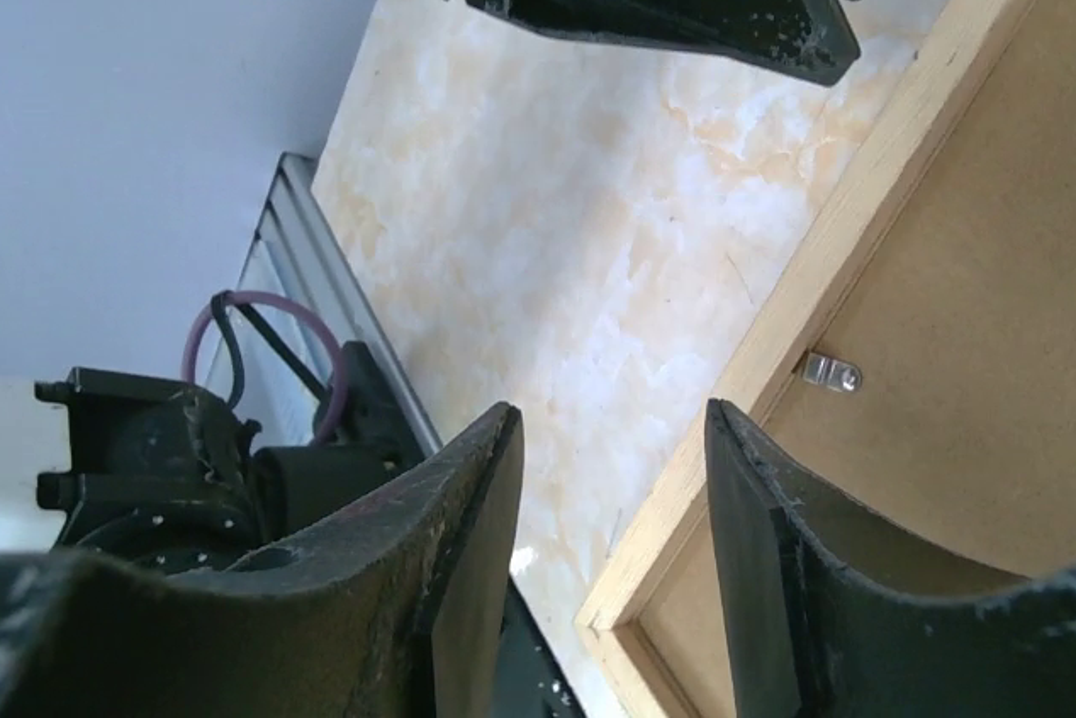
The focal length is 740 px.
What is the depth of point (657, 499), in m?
0.225
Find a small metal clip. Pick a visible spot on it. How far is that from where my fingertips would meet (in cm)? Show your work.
Where the fingertips would meet: at (614, 417), depth ≈ 14.9 cm
Small metal clip: at (830, 374), depth ≈ 19.6 cm
Forward = object depth - fingertip depth = 19.6 - 14.9 = 4.7 cm
Right of the fingertips ≈ 5.6 cm
Down from the fingertips ≈ -0.5 cm
Distance = sqrt(forward^2 + right^2 + down^2) = sqrt(4.7^2 + 5.6^2 + (-0.5)^2) = 7.3 cm
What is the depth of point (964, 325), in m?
0.173
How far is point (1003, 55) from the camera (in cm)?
17.2
